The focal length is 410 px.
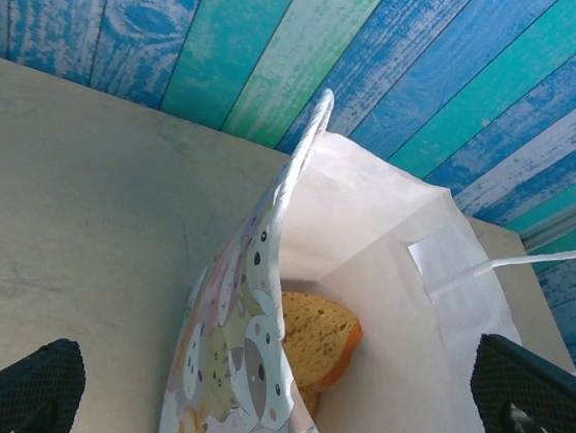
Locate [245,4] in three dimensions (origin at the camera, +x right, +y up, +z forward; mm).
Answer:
(-50, 246, 471)

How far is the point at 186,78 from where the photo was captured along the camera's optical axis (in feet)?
1.78

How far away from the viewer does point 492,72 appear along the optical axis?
575mm

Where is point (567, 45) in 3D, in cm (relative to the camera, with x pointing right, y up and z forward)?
(37.1, 22.7, 54.8)

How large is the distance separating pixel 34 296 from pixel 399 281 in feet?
1.06

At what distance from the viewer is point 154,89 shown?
55.1cm

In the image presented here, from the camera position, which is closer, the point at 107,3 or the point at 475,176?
the point at 107,3

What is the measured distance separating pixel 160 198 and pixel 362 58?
0.32 meters

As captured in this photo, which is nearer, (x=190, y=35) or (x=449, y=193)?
(x=449, y=193)

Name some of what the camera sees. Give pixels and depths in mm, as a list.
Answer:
- toast slice (319,338): 348 mm

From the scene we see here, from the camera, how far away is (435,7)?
0.49 meters

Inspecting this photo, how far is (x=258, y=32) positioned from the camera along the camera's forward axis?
19.72 inches

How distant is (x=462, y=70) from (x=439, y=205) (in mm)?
363

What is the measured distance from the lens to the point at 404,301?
317 millimetres

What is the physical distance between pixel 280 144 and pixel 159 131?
19.8 cm

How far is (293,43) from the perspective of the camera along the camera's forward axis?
516 millimetres

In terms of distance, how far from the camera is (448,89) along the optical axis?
0.59 m

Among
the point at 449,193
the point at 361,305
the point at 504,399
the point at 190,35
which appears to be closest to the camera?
the point at 504,399
